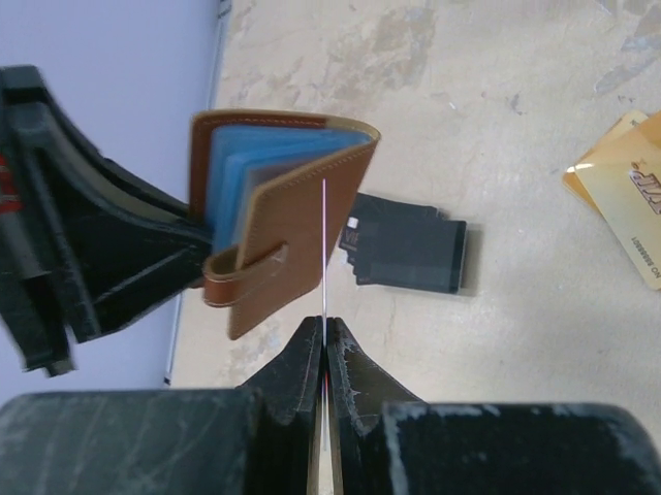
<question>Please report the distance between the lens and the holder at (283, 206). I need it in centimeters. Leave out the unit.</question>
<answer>17.5</answer>
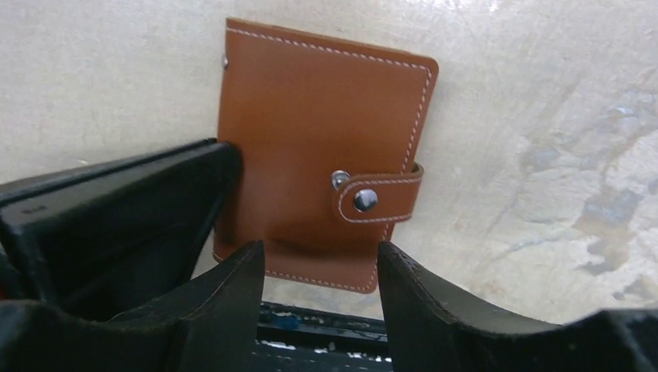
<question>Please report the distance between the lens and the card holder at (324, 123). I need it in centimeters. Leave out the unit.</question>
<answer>14.3</answer>
